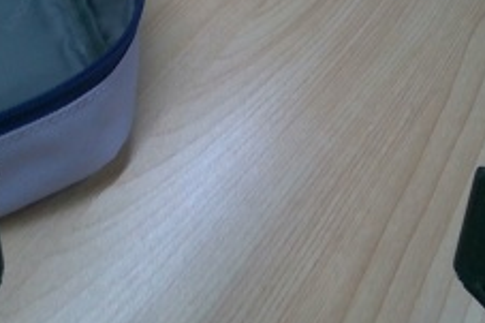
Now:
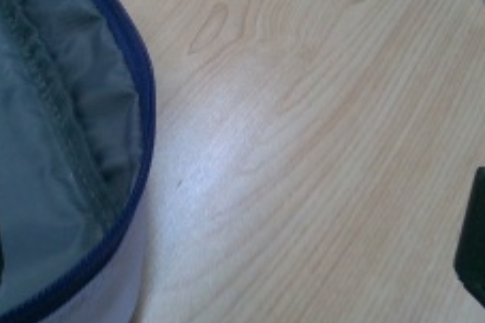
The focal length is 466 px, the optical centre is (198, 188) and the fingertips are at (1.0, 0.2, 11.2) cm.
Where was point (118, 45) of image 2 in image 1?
out of view
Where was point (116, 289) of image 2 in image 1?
[113, 112]
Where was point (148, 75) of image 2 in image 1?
out of view
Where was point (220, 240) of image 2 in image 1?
[198, 104]
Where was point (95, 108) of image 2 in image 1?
[103, 1]
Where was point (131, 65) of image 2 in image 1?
out of view
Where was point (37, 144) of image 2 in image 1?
[58, 28]
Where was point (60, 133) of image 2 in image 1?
[76, 20]
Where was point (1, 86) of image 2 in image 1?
out of view
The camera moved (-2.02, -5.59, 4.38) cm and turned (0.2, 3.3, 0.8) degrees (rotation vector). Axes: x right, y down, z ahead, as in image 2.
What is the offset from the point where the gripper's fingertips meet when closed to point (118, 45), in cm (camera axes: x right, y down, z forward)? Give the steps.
In image 1: out of view, so can't triangulate
Estimated depth ≈ 15.9 cm
Right of the camera = (x - centre x) * depth / focal length = (118 - 198) * 15.9 / 466 = -2.7 cm
Down from the camera = (y - centre y) * depth / focal length = (45 - 188) * 15.9 / 466 = -4.9 cm
From the fingertips = (right, down, depth) - fingertips = (-2.7, -4.9, 15.9) - (1.0, 0.2, 11.2) = (-3.7, -5.1, 4.7) cm
If I closed now, would that point be between the fingertips? no
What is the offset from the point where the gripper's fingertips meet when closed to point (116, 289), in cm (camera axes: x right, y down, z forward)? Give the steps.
In image 1: (113, 112)
Lens distortion: small
Corrected for the turn = (113, 112) rotated by (-0.2, -3.3, -0.8) degrees = (84, 114)
Shift in y = 114 - 289 = -175 px
Pixels from centre = 114 - 188 = -74 px
Depth = (focal length * move down - pixels from centre * move ahead) / shift = (466 * (-5.59) - (-74) * 4.38) / (-175) = (-2604.94 - (-324.12)) / (-175) = -2280.82 / (-175) = 13.0 cm
Right of the camera = (x - centre x) * depth / focal length = (116 - 198) * 13.0 / 466 = -2.3 cm
Down from the camera = (y - centre y) * depth / focal length = (289 - 188) * 13.0 / 466 = 2.8 cm
From the fingertips = (right, down, depth) - fingertips = (-2.3, 2.8, 13.0) - (1.0, 0.2, 11.2) = (-3.3, 2.6, 1.8) cm
If I closed now, would that point be between the fingertips? no
